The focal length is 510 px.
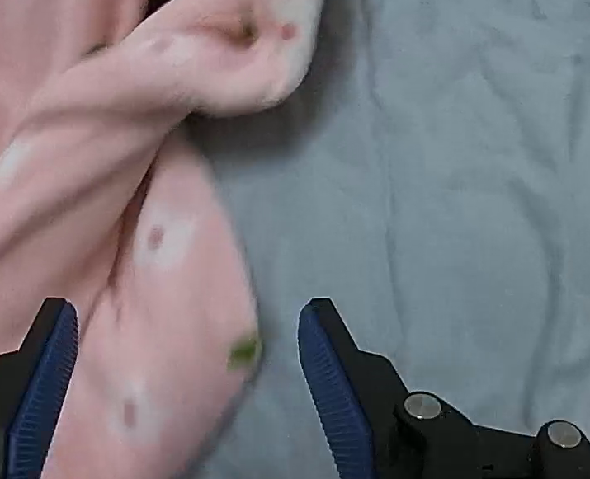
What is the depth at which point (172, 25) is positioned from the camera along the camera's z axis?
0.22 meters

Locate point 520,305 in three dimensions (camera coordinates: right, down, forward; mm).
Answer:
(93, 28, 192)

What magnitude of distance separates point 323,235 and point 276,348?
5.4 cm

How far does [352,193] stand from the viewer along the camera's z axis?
0.22m

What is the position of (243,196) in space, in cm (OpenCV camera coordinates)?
(-2.5, -2.1, 24.2)

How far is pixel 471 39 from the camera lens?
222mm

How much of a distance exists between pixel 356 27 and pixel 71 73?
0.15m

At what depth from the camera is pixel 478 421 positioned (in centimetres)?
19.0

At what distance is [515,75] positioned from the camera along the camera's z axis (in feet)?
0.69

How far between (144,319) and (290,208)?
0.270 feet

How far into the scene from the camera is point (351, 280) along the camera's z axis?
0.708 feet

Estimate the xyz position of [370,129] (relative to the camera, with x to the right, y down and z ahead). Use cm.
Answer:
(3.6, -4.9, 22.9)

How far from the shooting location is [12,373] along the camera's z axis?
0.08 m

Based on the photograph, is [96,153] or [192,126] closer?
[96,153]

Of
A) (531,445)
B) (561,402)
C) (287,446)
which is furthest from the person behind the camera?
(287,446)

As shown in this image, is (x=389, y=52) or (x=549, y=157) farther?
(x=389, y=52)

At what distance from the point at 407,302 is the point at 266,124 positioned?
4.38 inches

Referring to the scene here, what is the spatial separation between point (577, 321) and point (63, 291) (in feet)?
0.76

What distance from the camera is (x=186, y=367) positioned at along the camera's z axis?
211 millimetres

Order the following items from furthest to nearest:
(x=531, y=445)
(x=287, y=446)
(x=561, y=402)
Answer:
(x=287, y=446), (x=561, y=402), (x=531, y=445)

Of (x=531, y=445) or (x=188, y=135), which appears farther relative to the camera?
(x=188, y=135)

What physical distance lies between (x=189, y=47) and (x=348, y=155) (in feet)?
0.29

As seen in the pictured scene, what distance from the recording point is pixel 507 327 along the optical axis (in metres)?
0.19
